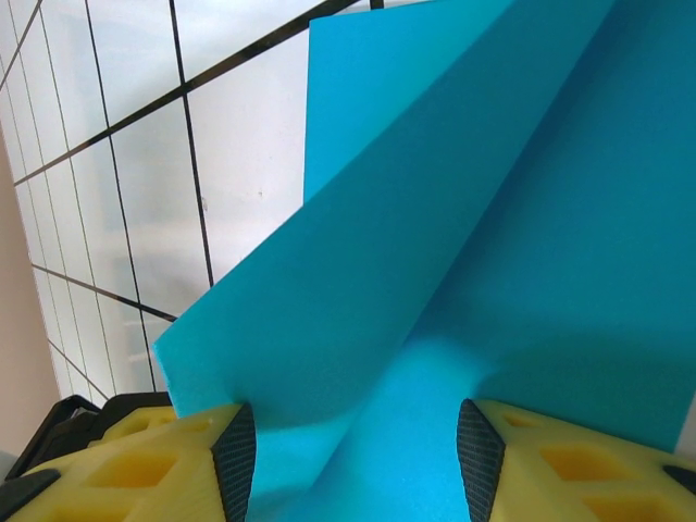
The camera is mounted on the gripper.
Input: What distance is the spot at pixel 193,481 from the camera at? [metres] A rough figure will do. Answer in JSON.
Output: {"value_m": 0.06}
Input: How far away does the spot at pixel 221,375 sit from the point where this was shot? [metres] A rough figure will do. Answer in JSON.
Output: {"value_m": 0.09}
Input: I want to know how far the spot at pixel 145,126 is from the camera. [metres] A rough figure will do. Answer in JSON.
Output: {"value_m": 0.20}
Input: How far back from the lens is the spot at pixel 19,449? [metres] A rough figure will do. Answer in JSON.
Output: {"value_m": 0.59}
